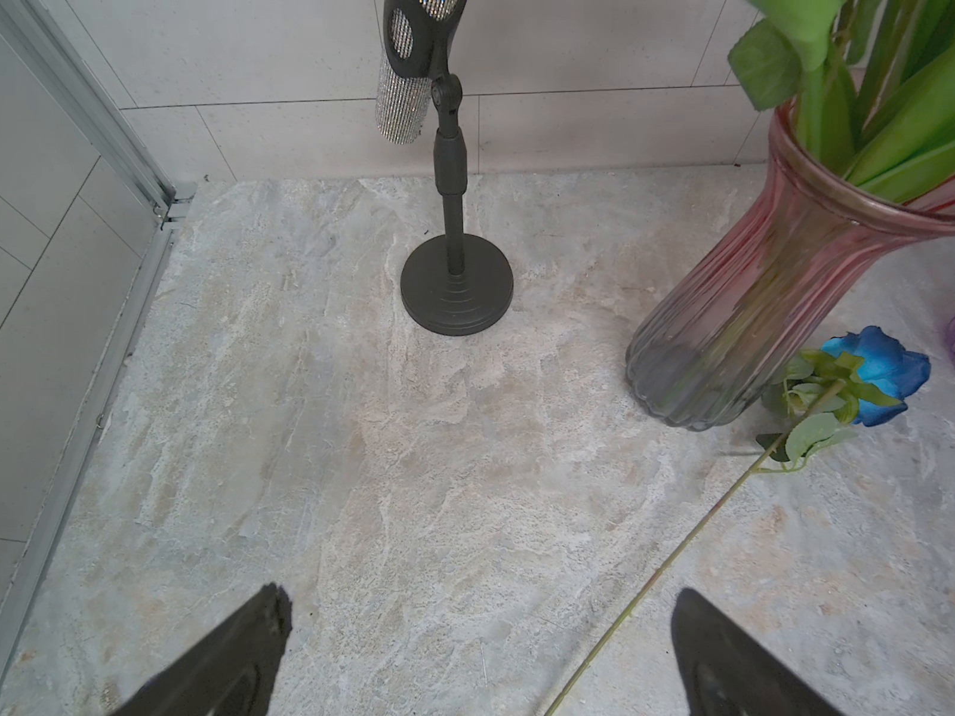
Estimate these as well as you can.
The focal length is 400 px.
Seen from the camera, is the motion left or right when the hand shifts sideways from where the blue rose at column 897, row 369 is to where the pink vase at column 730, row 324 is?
left

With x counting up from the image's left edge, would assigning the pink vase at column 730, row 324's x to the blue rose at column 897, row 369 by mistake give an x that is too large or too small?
too small

